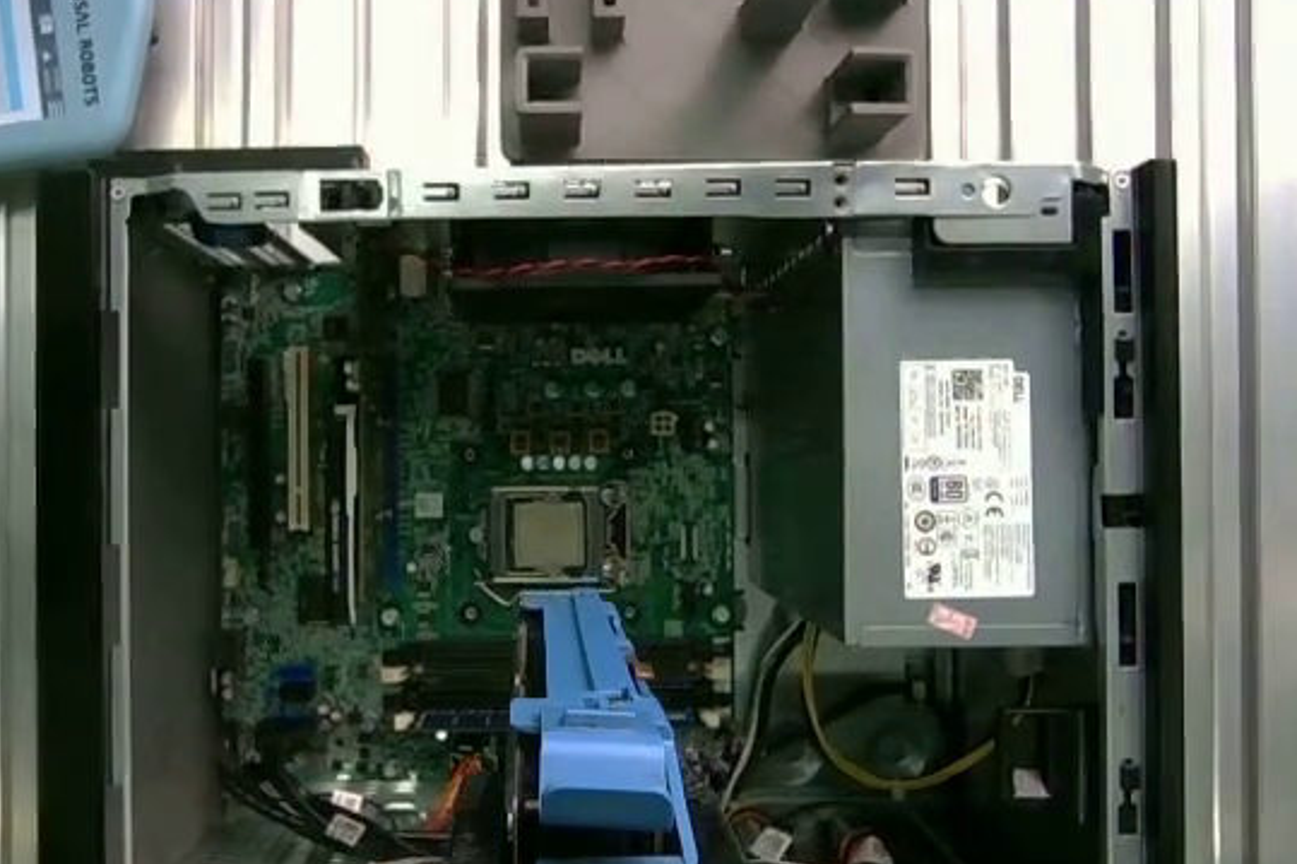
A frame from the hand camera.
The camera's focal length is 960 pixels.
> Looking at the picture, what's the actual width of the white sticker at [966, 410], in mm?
42 millimeters
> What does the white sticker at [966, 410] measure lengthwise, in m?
0.077 meters
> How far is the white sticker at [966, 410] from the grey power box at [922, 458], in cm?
2.1 centimeters
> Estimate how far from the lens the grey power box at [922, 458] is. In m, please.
0.309 meters
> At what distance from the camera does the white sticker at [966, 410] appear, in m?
0.309 meters
